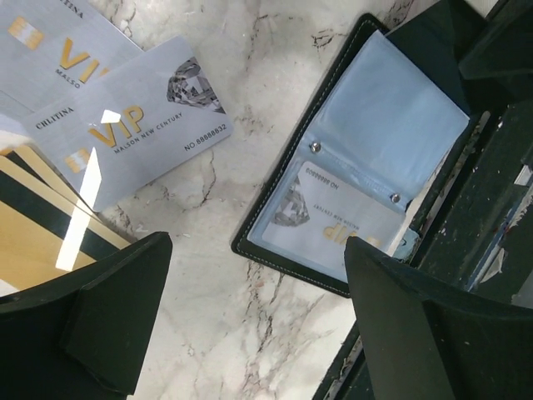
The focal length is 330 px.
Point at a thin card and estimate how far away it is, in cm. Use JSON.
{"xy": [322, 212], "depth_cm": 20.5}
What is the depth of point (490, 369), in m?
0.055
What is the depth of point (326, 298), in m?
0.239
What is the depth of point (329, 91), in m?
0.190
